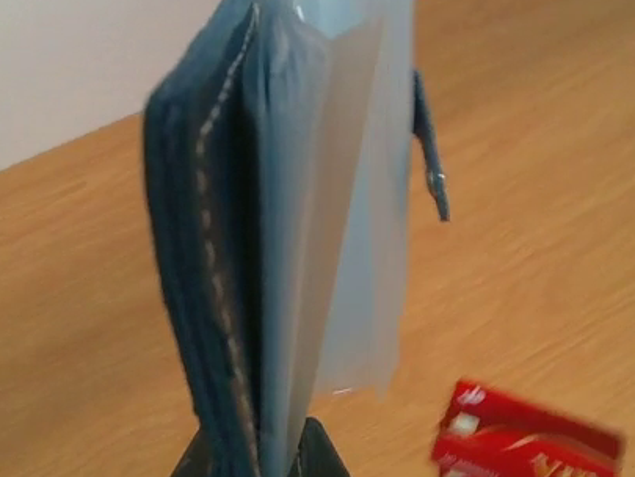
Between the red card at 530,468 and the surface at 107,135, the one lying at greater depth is the surface at 107,135.
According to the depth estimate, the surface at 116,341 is 39.5 cm from the camera.
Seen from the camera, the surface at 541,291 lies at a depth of 39.4 cm.
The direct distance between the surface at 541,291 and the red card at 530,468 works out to 11.4 cm.
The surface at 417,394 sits 35.5 cm from the camera.
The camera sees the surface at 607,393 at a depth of 34.7 cm.
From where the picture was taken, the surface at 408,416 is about 34.7 cm away.
